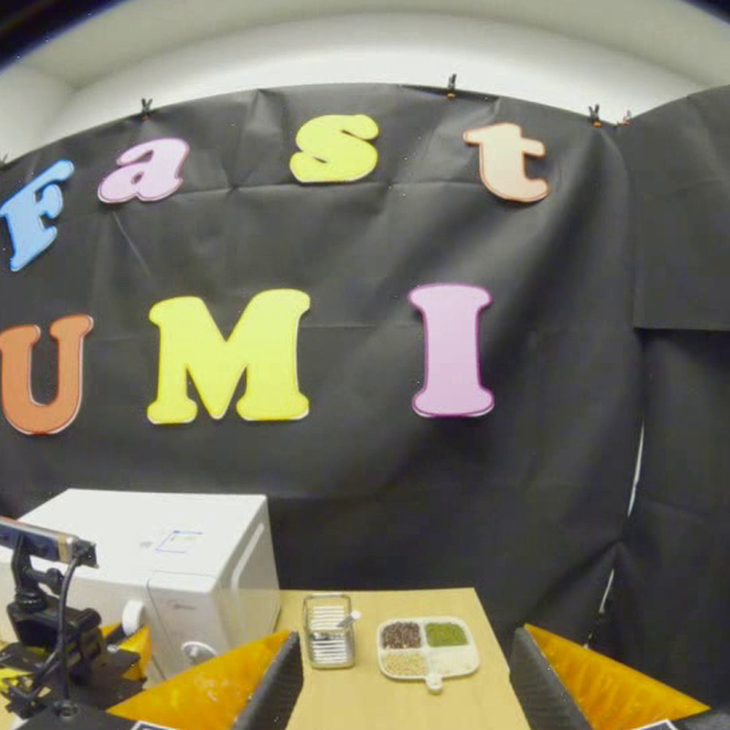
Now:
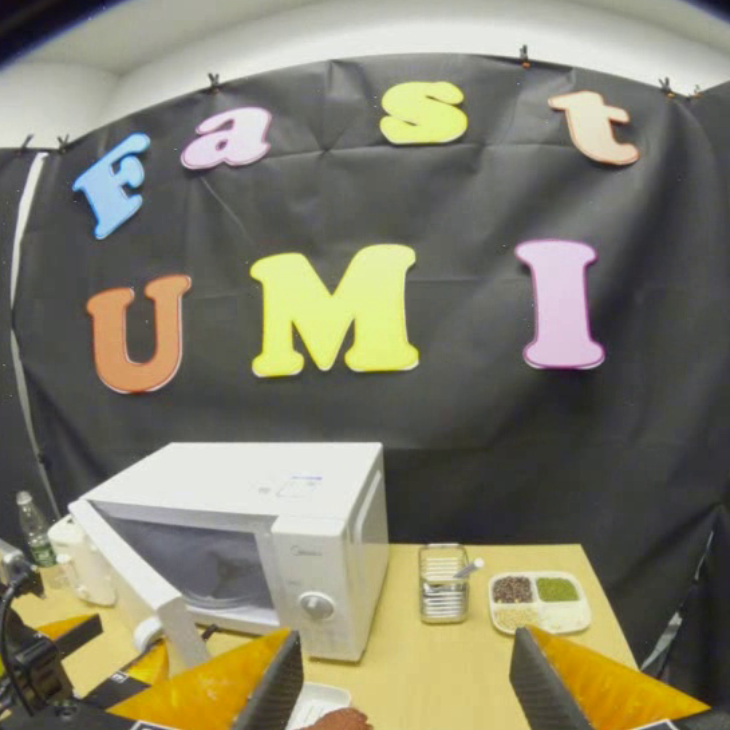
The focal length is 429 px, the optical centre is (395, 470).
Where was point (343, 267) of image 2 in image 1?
[238, 312]
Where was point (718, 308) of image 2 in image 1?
[615, 348]
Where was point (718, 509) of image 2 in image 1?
[617, 547]
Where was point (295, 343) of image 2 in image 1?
[189, 390]
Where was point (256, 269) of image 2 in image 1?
[155, 313]
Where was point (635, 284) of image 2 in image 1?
[530, 327]
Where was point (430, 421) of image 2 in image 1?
[319, 470]
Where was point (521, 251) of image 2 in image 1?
[415, 296]
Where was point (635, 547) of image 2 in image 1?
[534, 586]
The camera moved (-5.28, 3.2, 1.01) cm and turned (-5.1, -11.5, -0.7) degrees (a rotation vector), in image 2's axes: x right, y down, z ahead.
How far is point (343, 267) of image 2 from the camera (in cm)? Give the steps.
Match in image 1: (238, 312)
Lens distortion: too large to triangulate
Depth ≈ 80.7 cm
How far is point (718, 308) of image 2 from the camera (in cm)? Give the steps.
Match in image 1: (615, 348)
Lens distortion: too large to triangulate
Depth ≈ 64.0 cm
